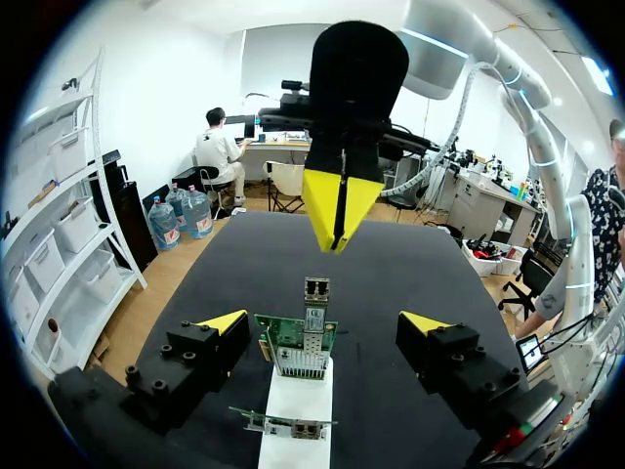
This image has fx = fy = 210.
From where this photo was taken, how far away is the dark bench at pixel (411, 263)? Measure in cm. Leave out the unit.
44.9

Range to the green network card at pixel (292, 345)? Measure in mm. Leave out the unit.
168

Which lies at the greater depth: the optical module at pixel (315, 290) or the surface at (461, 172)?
surface at (461, 172)

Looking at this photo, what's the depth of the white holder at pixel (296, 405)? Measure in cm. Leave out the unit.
19.0

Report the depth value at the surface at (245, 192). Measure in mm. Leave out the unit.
2736

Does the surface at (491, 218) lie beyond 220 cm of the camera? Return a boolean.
false

